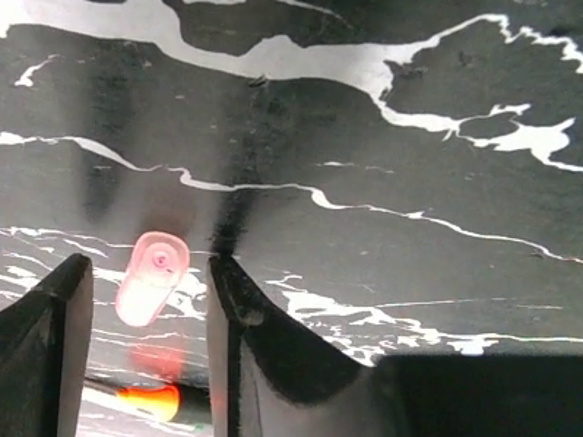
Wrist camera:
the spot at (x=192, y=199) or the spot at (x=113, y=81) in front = The spot at (x=113, y=81)
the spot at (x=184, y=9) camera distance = 7.5 cm
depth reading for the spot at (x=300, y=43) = 8.0 cm
